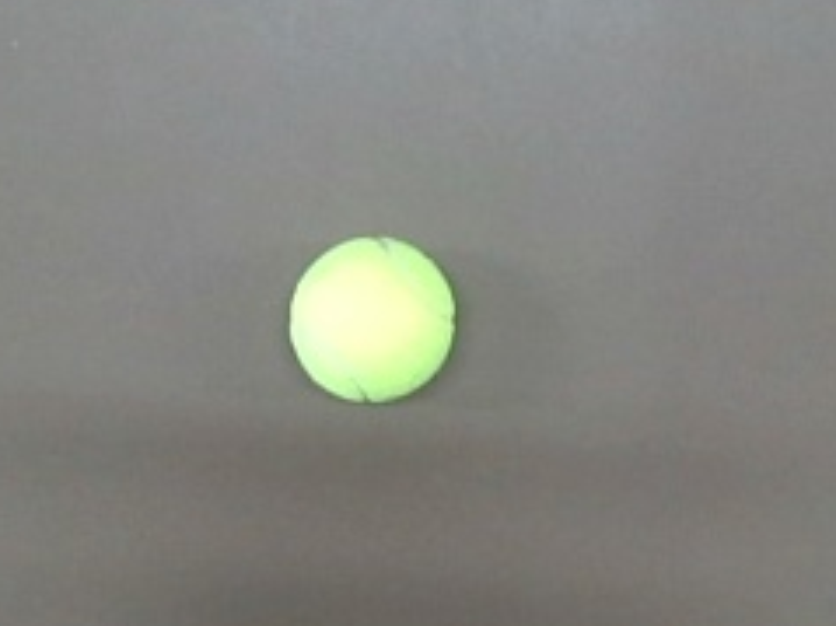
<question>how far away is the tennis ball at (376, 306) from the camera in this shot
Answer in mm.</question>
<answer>526</answer>
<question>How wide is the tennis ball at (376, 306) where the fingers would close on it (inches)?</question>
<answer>2.5</answer>
